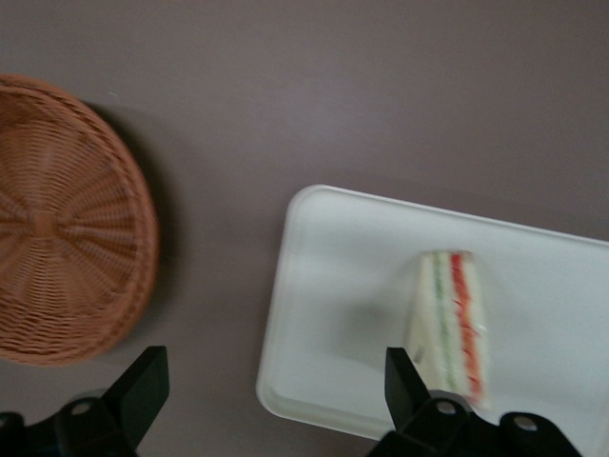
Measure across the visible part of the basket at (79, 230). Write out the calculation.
Physical size ≈ 26.2 cm
Edges: (78, 101), (78, 361)
Apparent size = 361 - 101 = 260 px
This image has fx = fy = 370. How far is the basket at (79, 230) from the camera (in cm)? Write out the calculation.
Distance from the camera = focal length · physical size / apparent size = 370 · 26.2 / 260 = 37.3 cm
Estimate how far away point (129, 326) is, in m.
0.373
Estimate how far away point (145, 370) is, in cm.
12.6
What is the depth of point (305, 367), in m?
0.415
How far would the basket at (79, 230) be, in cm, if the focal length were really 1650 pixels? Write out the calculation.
Distance from the camera = focal length · physical size / apparent size = 1650 · 26.2 / 260 = 166.3 cm
